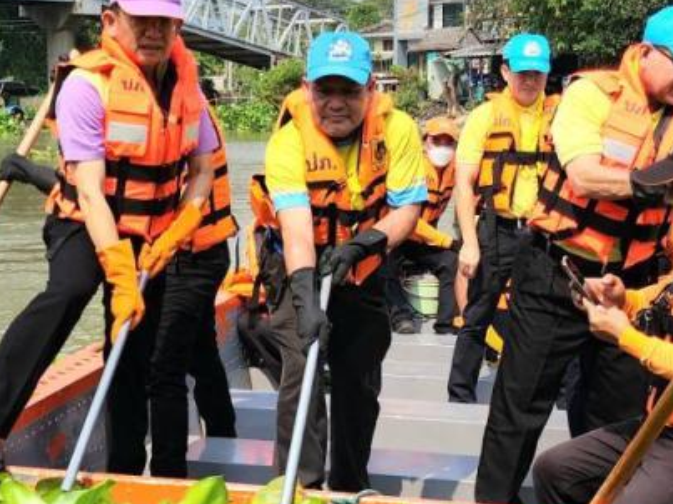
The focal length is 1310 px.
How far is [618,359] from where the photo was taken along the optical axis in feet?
13.6

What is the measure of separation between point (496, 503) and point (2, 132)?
3667 centimetres

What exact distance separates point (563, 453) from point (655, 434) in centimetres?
49

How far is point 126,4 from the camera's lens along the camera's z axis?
3.99 m

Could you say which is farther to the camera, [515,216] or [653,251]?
[515,216]

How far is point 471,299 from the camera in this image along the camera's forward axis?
6.50 meters

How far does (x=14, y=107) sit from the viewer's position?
45.3 metres

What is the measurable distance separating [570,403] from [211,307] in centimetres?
152

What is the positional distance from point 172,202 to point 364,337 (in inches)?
29.8

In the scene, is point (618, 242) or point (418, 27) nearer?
point (618, 242)

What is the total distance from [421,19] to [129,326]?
192ft

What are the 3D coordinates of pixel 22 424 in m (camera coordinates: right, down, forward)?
(-1.02, 0.56, 4.21)

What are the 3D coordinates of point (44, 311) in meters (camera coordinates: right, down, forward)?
(-0.89, 0.18, 3.94)

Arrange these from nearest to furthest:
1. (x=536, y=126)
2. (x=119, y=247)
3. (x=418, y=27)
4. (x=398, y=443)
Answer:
(x=119, y=247)
(x=398, y=443)
(x=536, y=126)
(x=418, y=27)

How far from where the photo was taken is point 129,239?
411 centimetres

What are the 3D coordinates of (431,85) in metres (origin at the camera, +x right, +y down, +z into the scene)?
(4.06, -7.15, 56.91)

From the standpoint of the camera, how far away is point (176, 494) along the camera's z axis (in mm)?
3369

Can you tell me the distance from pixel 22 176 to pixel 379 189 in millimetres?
1220

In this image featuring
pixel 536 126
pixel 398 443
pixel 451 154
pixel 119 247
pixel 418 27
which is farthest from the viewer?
pixel 418 27

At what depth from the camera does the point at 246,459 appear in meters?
4.73

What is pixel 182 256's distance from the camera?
427 cm

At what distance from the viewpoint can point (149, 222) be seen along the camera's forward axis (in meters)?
4.15

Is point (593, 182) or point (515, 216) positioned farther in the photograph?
point (515, 216)
